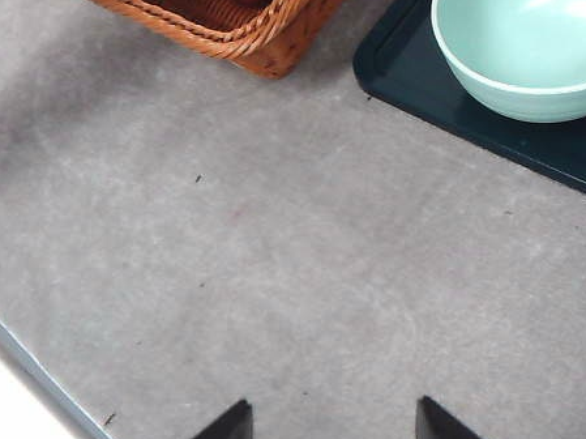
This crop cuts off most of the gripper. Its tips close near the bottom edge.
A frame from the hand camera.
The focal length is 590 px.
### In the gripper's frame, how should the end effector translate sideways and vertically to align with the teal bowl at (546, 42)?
4.9 in to the right and 2.9 in up.

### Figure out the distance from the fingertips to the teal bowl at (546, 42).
11.8 in.

